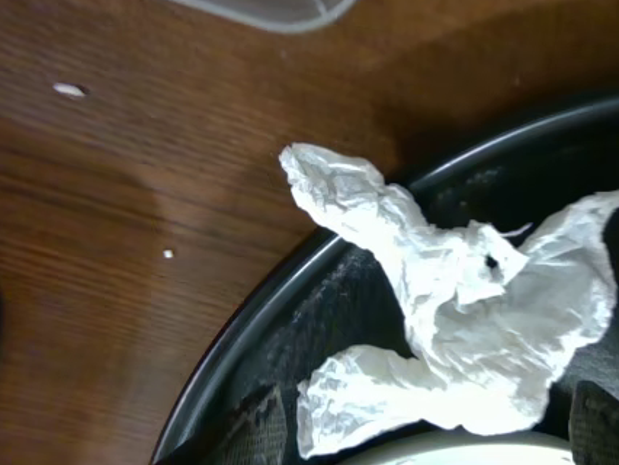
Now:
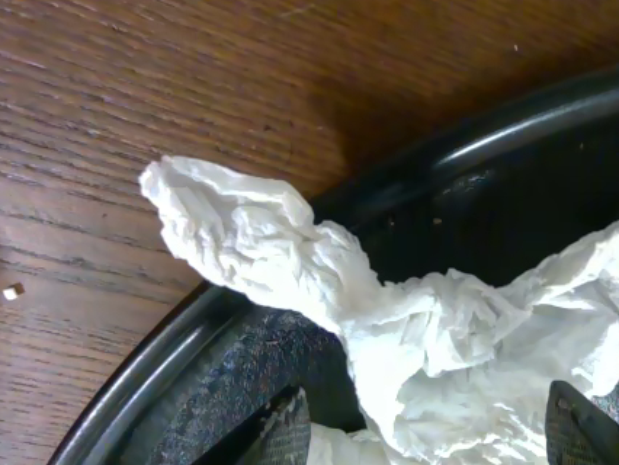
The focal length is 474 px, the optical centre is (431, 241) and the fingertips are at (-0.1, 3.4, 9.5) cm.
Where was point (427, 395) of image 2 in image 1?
[456, 326]
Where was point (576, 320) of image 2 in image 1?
[566, 278]
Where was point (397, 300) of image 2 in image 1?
[438, 235]
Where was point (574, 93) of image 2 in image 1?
[553, 110]
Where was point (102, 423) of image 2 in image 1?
[228, 344]
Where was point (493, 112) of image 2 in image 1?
[500, 122]
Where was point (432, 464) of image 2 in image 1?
[460, 368]
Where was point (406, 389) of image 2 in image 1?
[440, 318]
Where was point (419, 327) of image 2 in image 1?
[452, 262]
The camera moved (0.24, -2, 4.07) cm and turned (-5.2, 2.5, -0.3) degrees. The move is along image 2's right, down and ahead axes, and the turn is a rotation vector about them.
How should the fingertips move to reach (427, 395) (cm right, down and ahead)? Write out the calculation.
Same point in image 1: (456, 326)
Lens distortion: small
With the camera's turn undone = (456, 326) rotated by (5.2, -2.5, 0.3) degrees = (435, 282)
Shift in y = 282 - 395 = -113 px
Pixels from centre = 282 - 241 = 41 px
Depth = (focal length * move down - pixels from centre * move ahead) / shift = (474 * (-2) - 41 * 4.07) / (-113) = (-948 - 166.87) / (-113) = -1114.87 / (-113) = 9.9 cm
Right of the camera = (x - centre x) * depth / focal length = (427 - 431) * 9.9 / 474 = -0.1 cm
Down from the camera = (y - centre y) * depth / focal length = (395 - 241) * 9.9 / 474 = 3.2 cm
Offset = (right, down, depth) - fingertips = (-0.1, 3.2, 9.9) - (-0.1, 3.4, 9.5) = (0.0, -0.2, 0.4) cm
Between the fingers? yes
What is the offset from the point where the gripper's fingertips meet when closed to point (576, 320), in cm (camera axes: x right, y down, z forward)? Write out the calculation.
Same point in image 1: (566, 278)
Lens distortion: small
With the camera's turn undone = (566, 278) rotated by (5.2, -2.5, 0.3) degrees = (543, 235)
Shift in y = 235 - 320 = -85 px
Pixels from centre = 235 - 241 = -6 px
Depth = (focal length * move down - pixels from centre * move ahead) / shift = (474 * (-2) - (-6) * 4.07) / (-85) = (-948 - (-24.42)) / (-85) = -923.58 / (-85) = 10.9 cm
Right of the camera = (x - centre x) * depth / focal length = (576 - 431) * 10.9 / 474 = 3.3 cm
Down from the camera = (y - centre y) * depth / focal length = (320 - 241) * 10.9 / 474 = 1.8 cm
Offset = (right, down, depth) - fingertips = (3.3, 1.8, 10.9) - (-0.1, 3.4, 9.5) = (3.4, -1.6, 1.4) cm
Between the fingers? no
